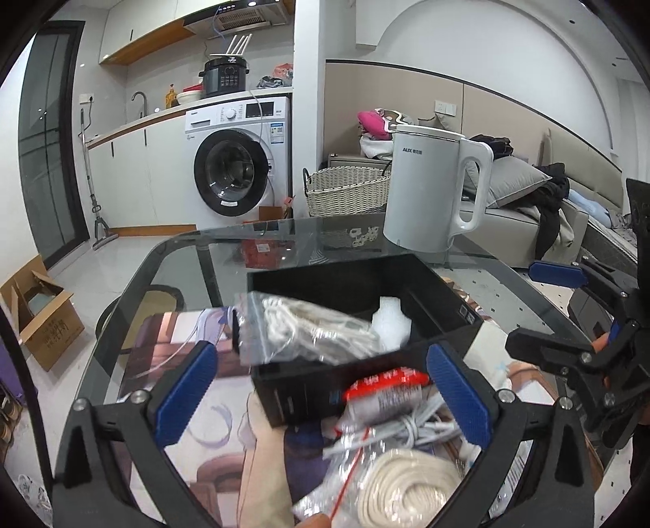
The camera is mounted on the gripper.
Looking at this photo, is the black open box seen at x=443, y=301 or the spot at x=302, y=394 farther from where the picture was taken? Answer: The black open box seen at x=443, y=301
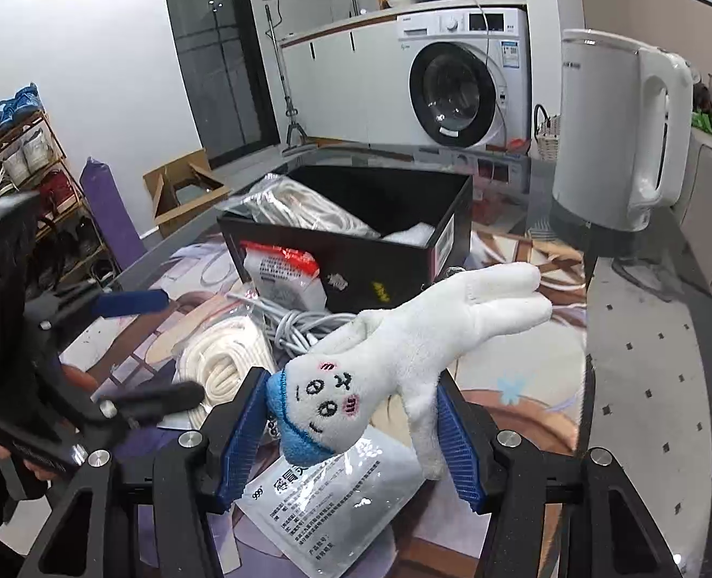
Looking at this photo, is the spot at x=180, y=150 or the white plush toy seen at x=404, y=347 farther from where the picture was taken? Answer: The spot at x=180, y=150
